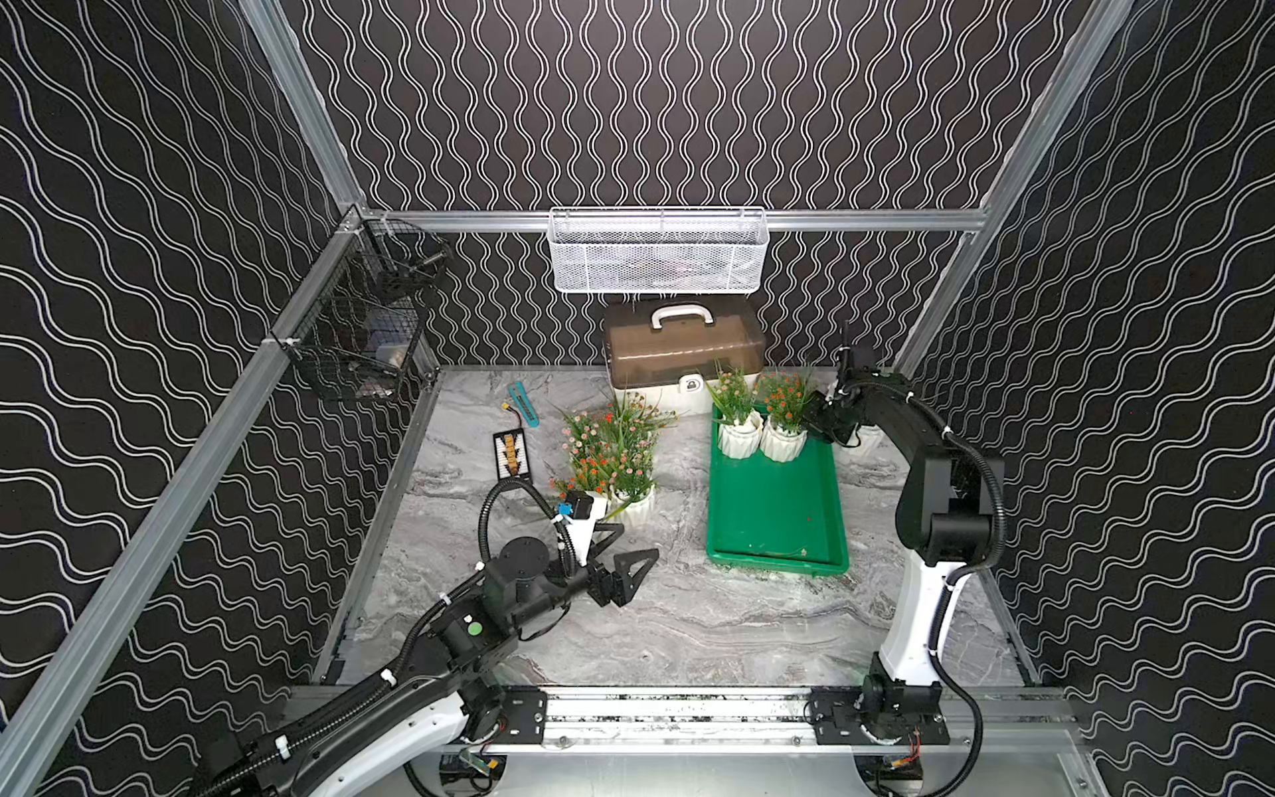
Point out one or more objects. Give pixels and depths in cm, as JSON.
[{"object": "teal handled tool", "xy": [531, 414], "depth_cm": 112.8}, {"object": "brown lidded storage box", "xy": [668, 349], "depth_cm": 96.8}]
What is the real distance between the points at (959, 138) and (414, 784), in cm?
133.5
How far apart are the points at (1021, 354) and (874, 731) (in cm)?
66.8
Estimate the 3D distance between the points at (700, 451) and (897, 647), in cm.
52.4
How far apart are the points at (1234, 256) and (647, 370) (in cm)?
83.3
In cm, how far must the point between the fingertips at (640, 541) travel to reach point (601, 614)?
22.1
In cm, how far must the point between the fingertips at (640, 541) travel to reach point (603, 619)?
22.2
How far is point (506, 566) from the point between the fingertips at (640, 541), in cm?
22.5
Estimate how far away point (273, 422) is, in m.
0.739
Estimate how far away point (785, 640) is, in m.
0.835
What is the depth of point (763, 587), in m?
0.889
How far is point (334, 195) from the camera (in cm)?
88.7
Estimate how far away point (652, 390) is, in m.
1.002
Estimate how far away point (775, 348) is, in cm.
122.2
